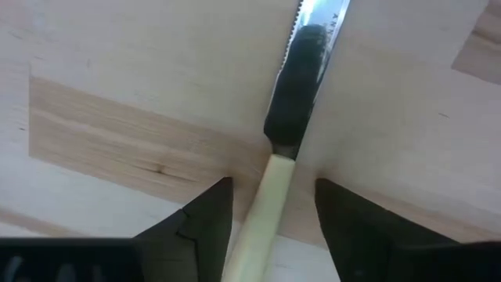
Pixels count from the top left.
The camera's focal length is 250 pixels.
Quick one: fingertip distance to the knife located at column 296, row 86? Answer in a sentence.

The separation between the fingertips and the knife located at column 296, row 86 measures 44 mm.

